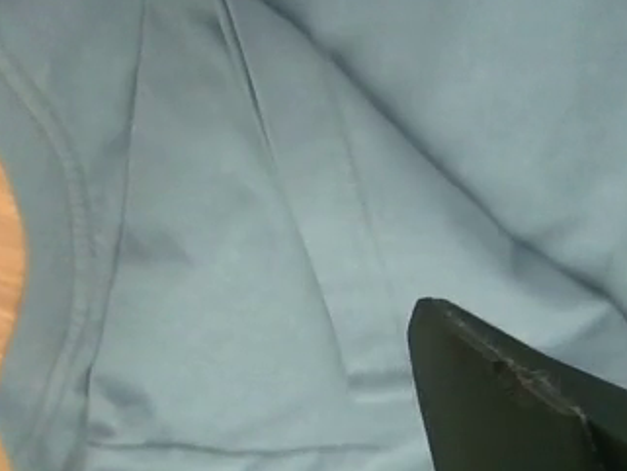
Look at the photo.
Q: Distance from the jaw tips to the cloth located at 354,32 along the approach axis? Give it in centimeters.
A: 11.6 cm
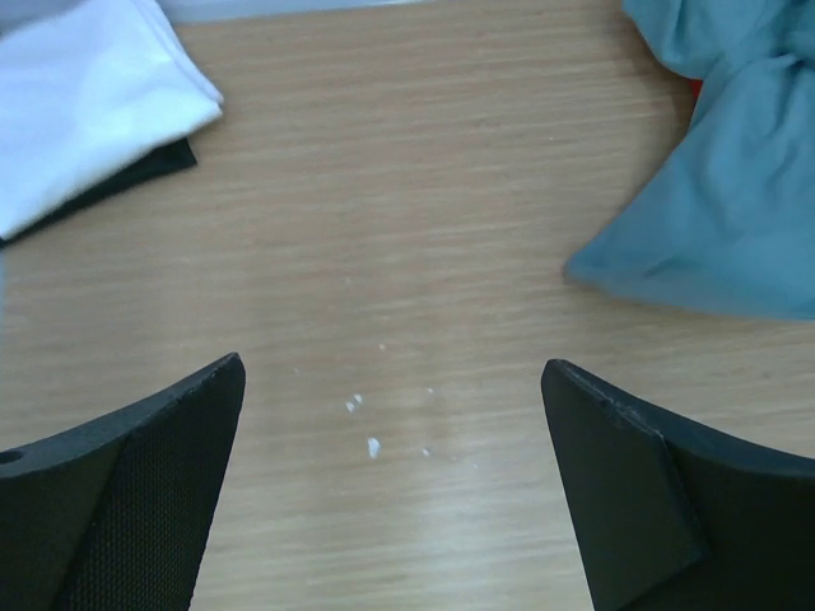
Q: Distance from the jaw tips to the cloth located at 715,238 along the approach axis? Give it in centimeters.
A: 21.1 cm
